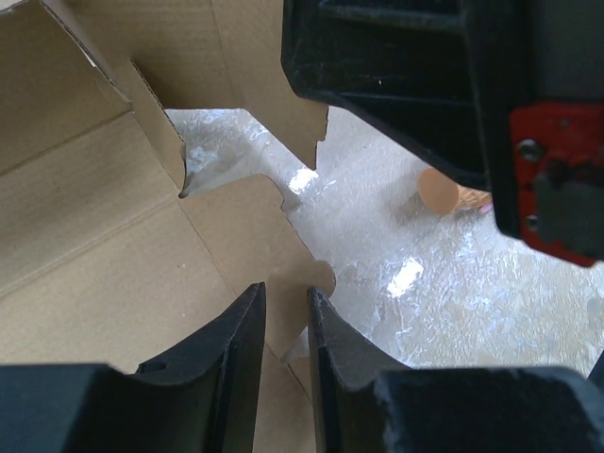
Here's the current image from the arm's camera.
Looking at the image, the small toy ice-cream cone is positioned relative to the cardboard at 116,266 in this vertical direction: up.
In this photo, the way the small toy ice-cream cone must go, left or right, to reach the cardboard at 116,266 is left.
